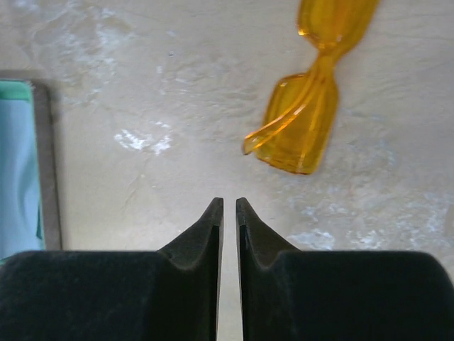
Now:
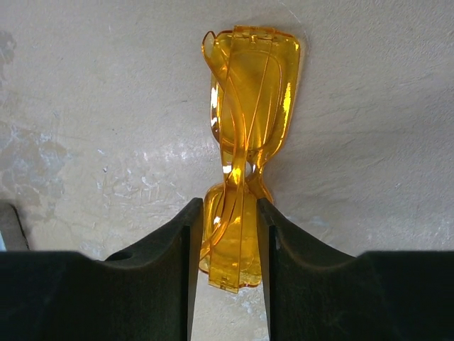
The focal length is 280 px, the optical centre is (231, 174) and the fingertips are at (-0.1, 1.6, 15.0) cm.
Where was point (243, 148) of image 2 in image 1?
[326, 38]
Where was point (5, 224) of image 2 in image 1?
[38, 101]
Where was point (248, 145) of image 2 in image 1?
[331, 39]
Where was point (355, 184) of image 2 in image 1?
[414, 84]
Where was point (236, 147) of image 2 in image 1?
[319, 36]
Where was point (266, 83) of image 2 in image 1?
out of view
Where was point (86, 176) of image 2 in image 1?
[146, 58]
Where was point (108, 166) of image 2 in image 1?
[175, 49]
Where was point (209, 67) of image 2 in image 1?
out of view
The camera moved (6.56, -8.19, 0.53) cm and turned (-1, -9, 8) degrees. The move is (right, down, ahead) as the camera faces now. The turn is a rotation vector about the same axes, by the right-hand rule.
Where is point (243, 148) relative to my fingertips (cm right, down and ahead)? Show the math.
Same point in image 1: (326, 38)
Lens distortion: small
Without the rotation = (326, 38) rotated by (1, 9, -8) degrees = (357, 7)
Parallax in y = 7 − 148 = -141 px
Pixels from centre = 7 − 174 = -167 px
Depth = (focal length × move down − pixels from centre × move ahead) ÷ parallax = (280 × (-8.19) − (-167) × 0.53) ÷ (-141) = (-2293.2 − (-88.51)) ÷ (-141) = -2204.69 ÷ (-141) = 15.6 cm
Right of the camera = (x − centre x) × depth ÷ focal length = (243 − 231) × 15.6 ÷ 280 = 0.7 cm
Down from the camera = (y − centre y) × depth ÷ focal length = (148 − 174) × 15.6 ÷ 280 = -1.4 cm
Offset = (right, down, depth) − fingertips = (0.7, -1.4, 15.6) − (-0.1, 1.6, 15.0) = (0.8, -3.0, 0.6) cm
Between the fingers? no
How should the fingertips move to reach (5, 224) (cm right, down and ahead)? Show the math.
Same point in image 1: (38, 101)
Lens distortion: small
Without the rotation = (38, 101) rotated by (1, 9, -8) degrees = (89, 125)
Parallax in y = 125 − 224 = -99 px
Pixels from centre = 125 − 174 = -49 px
Depth = (focal length × move down − pixels from centre × move ahead) ÷ parallax = (280 × (-8.19) − (-49) × 0.53) ÷ (-99) = (-2293.2 − (-25.97)) ÷ (-99) = -2267.23 ÷ (-99) = 22.9 cm
Right of the camera ≈ -18.9 cm
Down from the camera ≈ 4.1 cm
Offset = (right, down, depth) − fingertips = (-18.9, 4.1, 22.9) − (-0.1, 1.6, 15.0) = (-18.8, 2.5, 7.9) cm
Between the fingers? no
